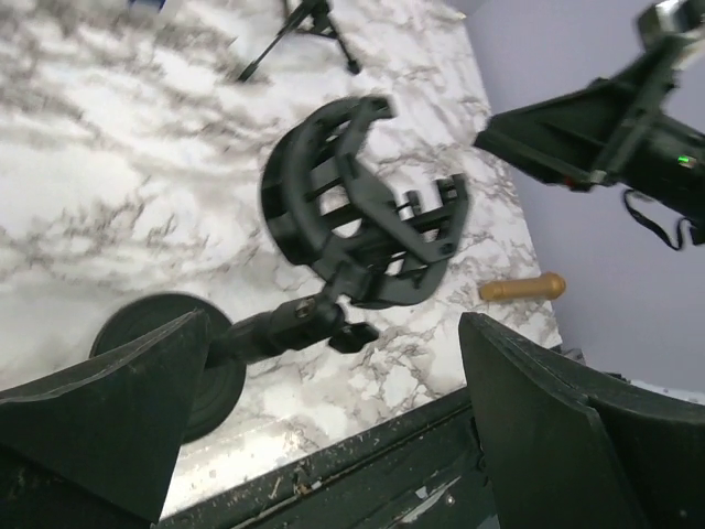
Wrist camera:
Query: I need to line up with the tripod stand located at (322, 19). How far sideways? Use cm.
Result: Left by 3.0 cm
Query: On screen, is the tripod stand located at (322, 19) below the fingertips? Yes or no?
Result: No
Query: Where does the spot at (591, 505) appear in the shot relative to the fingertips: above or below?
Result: Below
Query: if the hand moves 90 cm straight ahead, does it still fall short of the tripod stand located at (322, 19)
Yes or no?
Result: No
